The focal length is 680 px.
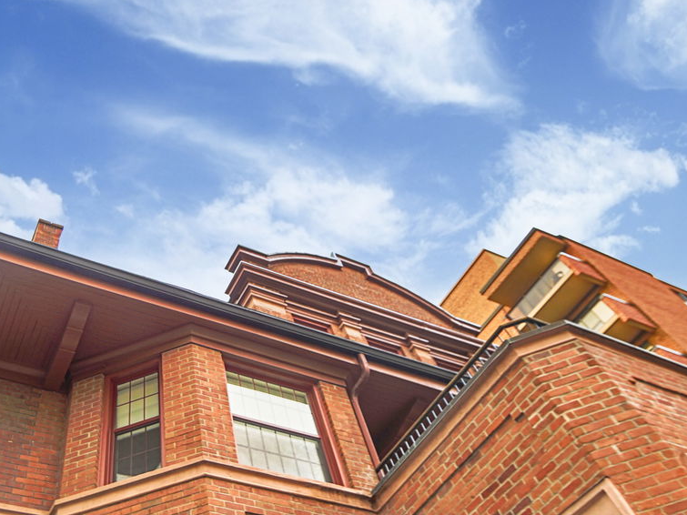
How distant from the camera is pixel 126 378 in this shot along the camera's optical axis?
9.05 metres

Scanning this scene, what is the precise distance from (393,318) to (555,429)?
391 inches

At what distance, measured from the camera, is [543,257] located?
83.2 ft

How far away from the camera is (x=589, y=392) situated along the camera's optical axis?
6760 millimetres

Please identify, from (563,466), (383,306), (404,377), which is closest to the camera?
(563,466)

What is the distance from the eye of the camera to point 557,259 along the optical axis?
25222 mm

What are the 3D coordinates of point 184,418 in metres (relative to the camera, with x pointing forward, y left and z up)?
(8.11, 1.96, -1.96)

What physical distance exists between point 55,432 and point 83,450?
29.9 inches

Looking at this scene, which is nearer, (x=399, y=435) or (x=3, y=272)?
(x=3, y=272)

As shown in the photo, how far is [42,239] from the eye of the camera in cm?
1010

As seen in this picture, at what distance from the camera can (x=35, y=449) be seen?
8.08 m

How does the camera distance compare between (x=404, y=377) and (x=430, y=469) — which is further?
(x=404, y=377)

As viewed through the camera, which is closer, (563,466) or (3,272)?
(563,466)

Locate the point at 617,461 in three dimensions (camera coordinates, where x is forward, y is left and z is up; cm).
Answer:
(615, -216, -167)

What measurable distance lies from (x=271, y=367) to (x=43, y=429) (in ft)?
10.7

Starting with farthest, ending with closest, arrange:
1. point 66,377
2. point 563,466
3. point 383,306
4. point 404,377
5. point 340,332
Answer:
point 383,306, point 340,332, point 404,377, point 66,377, point 563,466

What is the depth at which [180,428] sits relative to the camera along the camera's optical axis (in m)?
8.00

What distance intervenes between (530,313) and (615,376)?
740 inches

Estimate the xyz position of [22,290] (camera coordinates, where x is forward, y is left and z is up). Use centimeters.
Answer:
(811, 409, -43)

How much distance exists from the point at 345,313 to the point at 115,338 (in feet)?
24.2

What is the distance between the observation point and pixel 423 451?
807 centimetres

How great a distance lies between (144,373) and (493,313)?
2216 cm

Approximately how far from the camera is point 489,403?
7.44 meters
